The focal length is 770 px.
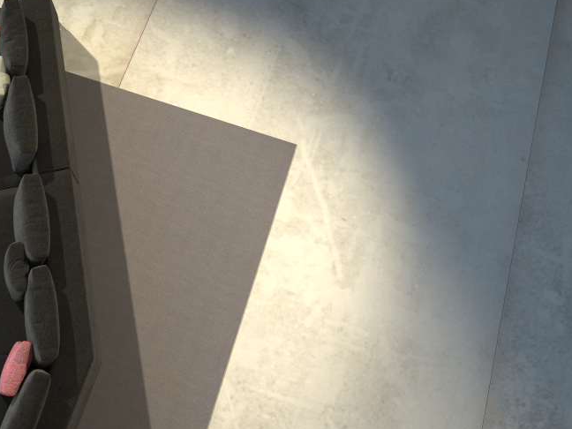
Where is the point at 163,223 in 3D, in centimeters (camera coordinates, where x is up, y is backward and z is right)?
(-7, -616, -96)

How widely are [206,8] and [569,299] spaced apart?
383cm

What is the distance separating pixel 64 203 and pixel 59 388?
1225 mm

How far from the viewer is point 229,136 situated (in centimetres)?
638

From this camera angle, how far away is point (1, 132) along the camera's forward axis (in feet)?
19.1

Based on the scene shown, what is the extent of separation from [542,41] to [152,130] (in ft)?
11.7

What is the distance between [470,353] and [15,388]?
10.7ft

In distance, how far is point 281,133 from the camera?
6438 mm

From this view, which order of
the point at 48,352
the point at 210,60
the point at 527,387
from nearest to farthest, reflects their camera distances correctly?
the point at 48,352 < the point at 527,387 < the point at 210,60

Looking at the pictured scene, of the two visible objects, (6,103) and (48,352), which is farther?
(6,103)

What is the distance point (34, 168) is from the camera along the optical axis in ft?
18.7

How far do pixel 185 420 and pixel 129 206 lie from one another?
162 centimetres

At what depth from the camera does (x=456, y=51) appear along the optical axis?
6.77 meters

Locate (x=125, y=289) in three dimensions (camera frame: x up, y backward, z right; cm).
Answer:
(-55, -602, -121)

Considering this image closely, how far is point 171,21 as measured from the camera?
661 cm

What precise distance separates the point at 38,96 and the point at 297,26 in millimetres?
2316

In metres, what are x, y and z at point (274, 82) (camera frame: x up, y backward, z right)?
(1.12, -6.55, -0.10)

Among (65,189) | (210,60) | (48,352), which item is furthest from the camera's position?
(210,60)

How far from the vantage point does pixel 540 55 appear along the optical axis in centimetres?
683

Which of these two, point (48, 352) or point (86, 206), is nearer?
point (48, 352)

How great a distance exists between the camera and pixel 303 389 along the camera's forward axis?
5964mm

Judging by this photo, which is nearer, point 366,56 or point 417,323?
point 417,323

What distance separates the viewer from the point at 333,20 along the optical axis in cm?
674
